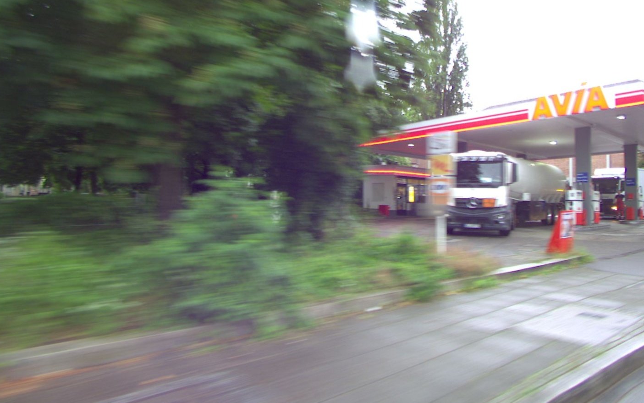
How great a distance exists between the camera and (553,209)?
23.3 m

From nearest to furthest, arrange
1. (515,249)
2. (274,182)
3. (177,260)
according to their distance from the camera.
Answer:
(177,260) → (274,182) → (515,249)

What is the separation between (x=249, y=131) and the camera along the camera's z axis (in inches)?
402

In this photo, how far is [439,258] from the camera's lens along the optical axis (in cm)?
732

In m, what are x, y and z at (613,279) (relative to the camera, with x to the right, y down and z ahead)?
(4.99, 1.28, 7.51)

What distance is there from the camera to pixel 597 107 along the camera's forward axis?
17.3 meters

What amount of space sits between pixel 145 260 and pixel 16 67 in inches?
119

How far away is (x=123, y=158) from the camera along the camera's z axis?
236 inches

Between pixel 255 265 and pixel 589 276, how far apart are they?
231 inches

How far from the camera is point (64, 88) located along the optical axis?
5.98m

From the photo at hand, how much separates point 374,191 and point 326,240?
22952 millimetres

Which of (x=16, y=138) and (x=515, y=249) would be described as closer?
(x=515, y=249)

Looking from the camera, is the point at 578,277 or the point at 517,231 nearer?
the point at 578,277

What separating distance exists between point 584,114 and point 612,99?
2.16m

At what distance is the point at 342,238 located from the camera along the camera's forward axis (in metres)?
7.68

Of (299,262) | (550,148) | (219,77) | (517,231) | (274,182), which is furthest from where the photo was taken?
(550,148)

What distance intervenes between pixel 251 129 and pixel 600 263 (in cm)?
804

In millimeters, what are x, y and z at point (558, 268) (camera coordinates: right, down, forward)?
(4641, 1259, 8675)

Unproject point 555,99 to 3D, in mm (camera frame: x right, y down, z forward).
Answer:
(9832, -4126, 18492)

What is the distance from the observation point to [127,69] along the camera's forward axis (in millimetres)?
5439

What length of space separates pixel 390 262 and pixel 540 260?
382cm

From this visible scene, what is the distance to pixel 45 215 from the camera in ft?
30.4
